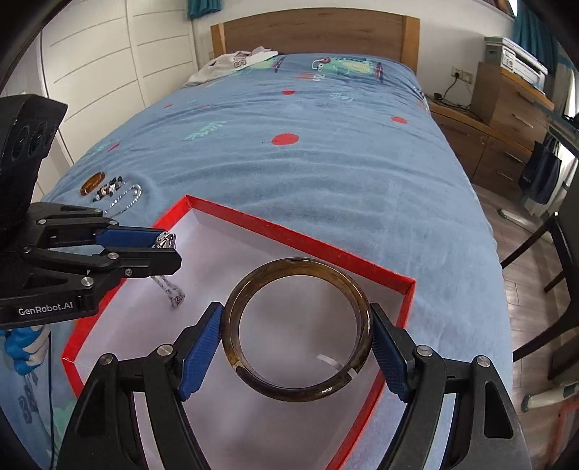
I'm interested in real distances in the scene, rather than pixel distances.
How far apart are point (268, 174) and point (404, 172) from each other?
17.9 cm

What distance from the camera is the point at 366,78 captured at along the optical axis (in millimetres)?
799

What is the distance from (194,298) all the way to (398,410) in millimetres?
175

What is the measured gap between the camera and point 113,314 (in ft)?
0.477

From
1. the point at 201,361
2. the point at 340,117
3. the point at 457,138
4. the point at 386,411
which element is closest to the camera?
the point at 201,361

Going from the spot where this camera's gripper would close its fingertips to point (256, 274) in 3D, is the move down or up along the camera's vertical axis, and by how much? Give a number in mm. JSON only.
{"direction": "up", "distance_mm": 21}

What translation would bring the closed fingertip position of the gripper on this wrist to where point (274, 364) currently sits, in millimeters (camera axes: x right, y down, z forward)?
(-14, 41, 3)

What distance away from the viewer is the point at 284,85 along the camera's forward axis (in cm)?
65.5

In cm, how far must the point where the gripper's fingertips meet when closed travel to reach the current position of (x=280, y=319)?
3.0

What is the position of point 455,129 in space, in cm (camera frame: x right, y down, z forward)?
(93.4, -68.5, 91.4)

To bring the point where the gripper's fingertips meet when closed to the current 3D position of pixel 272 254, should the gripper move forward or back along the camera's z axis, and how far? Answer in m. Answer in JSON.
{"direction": "forward", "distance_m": 0.050}

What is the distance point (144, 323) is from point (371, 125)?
0.484 meters

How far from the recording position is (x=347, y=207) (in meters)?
0.217

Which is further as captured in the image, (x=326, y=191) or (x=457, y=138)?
(x=457, y=138)

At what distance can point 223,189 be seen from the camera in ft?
0.835

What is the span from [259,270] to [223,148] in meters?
0.295

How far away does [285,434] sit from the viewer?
0.334 ft

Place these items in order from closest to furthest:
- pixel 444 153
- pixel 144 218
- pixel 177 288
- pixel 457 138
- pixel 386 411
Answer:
pixel 386 411, pixel 177 288, pixel 144 218, pixel 444 153, pixel 457 138

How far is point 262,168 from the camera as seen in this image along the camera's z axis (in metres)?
0.276

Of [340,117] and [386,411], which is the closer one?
[386,411]

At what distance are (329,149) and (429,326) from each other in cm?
26.8

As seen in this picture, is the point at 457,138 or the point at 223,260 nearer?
the point at 223,260

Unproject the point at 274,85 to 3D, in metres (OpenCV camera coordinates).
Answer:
(-0.074, -0.589, 0.661)

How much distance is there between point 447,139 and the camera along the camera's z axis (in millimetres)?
984

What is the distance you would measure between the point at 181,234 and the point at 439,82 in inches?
69.21

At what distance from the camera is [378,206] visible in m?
0.216

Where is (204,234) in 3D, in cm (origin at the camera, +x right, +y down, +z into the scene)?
(-8.9, -1.2, 20.9)
